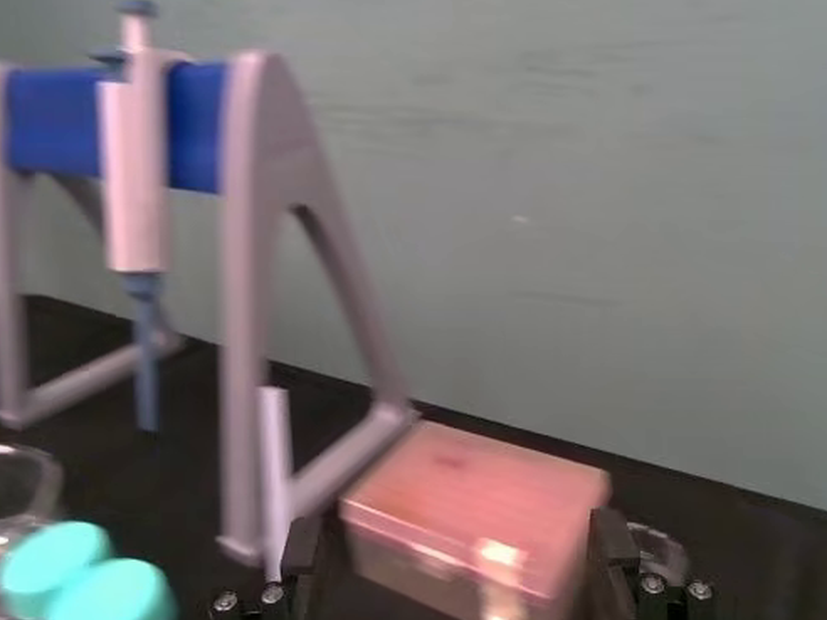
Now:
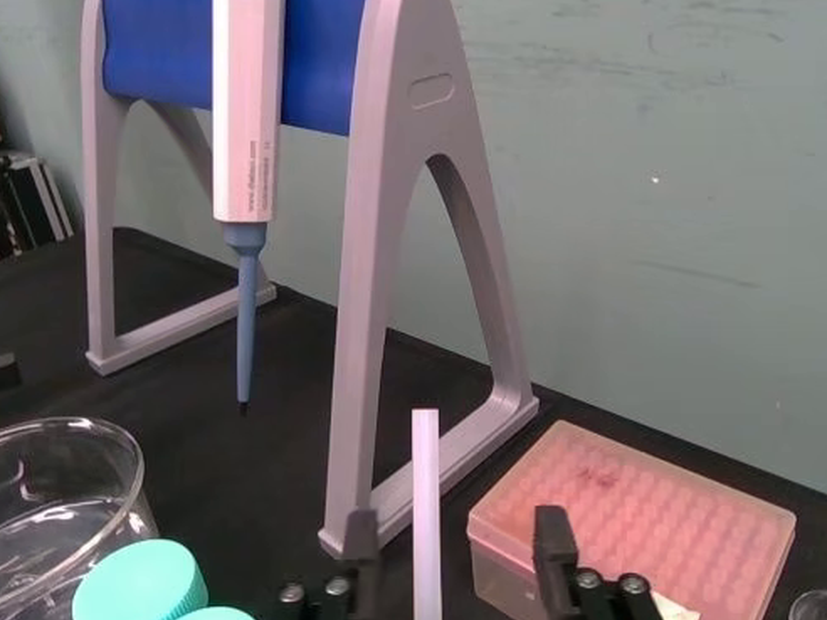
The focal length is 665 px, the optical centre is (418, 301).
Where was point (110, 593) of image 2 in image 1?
[32, 565]
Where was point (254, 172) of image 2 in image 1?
[145, 229]
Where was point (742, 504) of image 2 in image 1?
[565, 468]
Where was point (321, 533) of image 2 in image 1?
[220, 538]
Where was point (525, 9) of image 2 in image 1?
[393, 76]
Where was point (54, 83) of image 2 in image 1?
out of view
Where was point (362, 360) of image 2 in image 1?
[246, 379]
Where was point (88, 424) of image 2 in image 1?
[7, 449]
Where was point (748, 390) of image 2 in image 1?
[618, 395]
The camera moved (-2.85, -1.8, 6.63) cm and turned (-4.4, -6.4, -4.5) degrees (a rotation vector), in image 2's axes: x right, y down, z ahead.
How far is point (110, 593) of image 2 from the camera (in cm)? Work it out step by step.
Match in image 1: (32, 565)
Lens distortion: small
Corrected for the turn = (32, 565) rotated by (4.4, 6.4, 4.5) degrees = (118, 469)
Shift in y = 469 − 593 = -124 px
Pixels from centre = 469 − 301 = 168 px
Depth = (focal length × move down − pixels from centre × move ahead) / shift = (665 × (-1.8) − 168 × 6.63) / (-124) = (-1197 − 1113.84) / (-124) = -2310.84 / (-124) = 18.6 cm
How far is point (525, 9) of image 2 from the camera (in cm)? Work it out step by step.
Match in image 1: (393, 76)
Lens distortion: small
Corrected for the turn = (393, 76) rotated by (4.4, 6.4, 4.5) degrees = (488, 18)
Shift in x = 488 − 525 = -37 px
Pixels from centre = 488 − 418 = 70 px
Depth = (focal length × move right − pixels from centre × move ahead) / shift = (665 × (-2.85) − 70 × 6.63) / (-37) = (-1895.25 − 464.1) / (-37) = -2359.35 / (-37) = 63.8 cm
